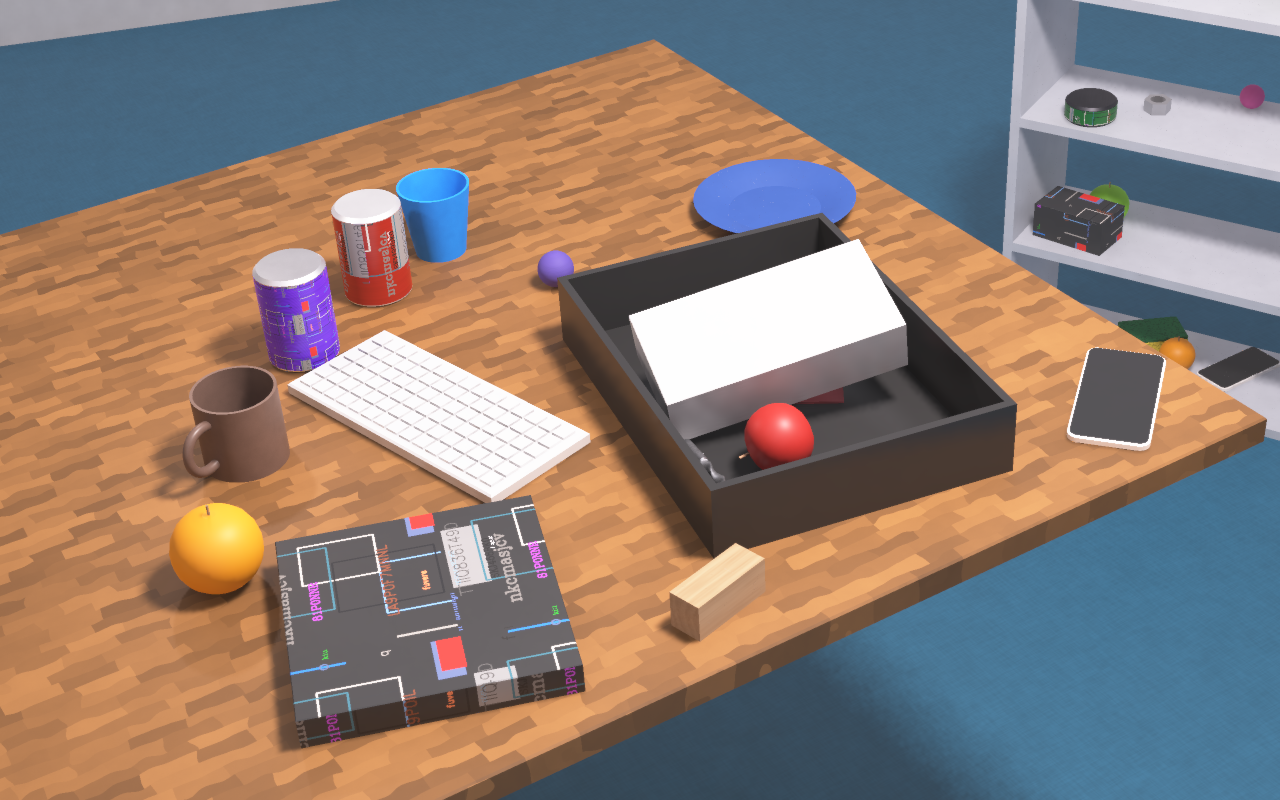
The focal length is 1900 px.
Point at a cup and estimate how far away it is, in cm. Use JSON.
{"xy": [436, 212], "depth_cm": 208.3}
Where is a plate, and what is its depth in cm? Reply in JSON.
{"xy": [772, 194], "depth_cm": 220.9}
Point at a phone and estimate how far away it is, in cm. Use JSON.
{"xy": [1117, 399], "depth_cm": 182.1}
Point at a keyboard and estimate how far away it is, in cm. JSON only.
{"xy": [439, 416], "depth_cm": 184.7}
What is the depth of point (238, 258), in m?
2.164
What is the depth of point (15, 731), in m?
1.538
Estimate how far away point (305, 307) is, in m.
1.913
